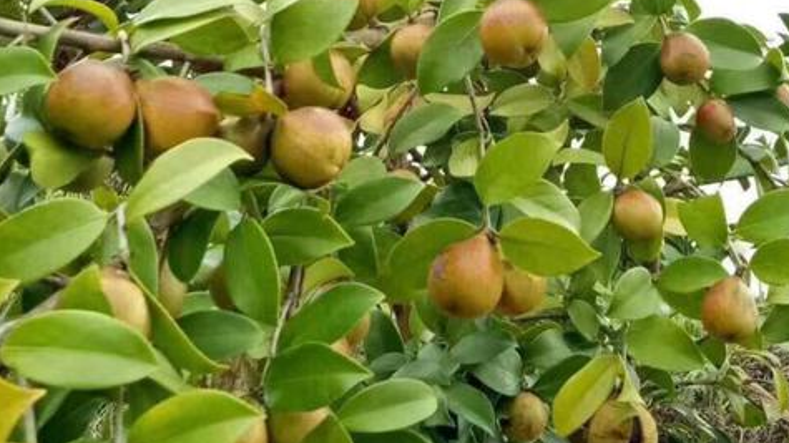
Q: If I'm looking through this camera, how far away is the spot at pixel (284, 140)? No need to be exact.
A: 87 centimeters
Q: The green leaf at pixel (78, 350) is less than 160 centimeters from camera, true? Answer yes or no.
A: yes
Q: Distance from the green leaf at pixel (78, 350) to the spot at pixel (288, 221)? No need to be exact.
A: 22 centimeters
Q: How far off is the spot at pixel (288, 221) from whoever took this picture? No need to be exact.
A: 89 centimeters
Q: Estimate the distance from the camera to the spot at pixel (309, 143). No need to be exact.
A: 87 centimeters
Q: How far does the spot at pixel (286, 331) lie from the point of view of this shot? No need to be exact.
A: 86 centimeters
